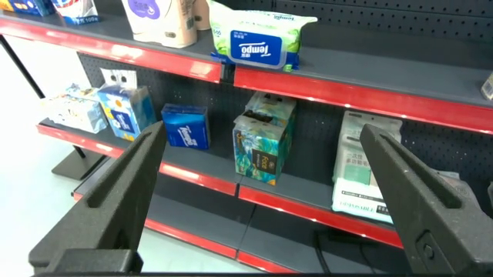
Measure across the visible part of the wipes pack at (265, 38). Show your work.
Actual size ≈ 15.9 cm
Opposite edges: (211, 30), (300, 44)
Size in pixels = √((300 − 211)² + (44 − 30)²) = 90 px
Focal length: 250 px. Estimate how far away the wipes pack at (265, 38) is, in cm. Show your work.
Depth = focal length × actual size / size in pixels = 250 × 15.9 / 90 = 44.2 cm
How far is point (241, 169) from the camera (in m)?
0.761
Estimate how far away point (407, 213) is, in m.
0.087
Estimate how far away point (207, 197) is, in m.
1.134
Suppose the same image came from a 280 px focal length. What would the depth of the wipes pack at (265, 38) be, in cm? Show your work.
Depth = focal length × actual size / size in pixels = 280 × 15.9 / 90 = 49.5 cm
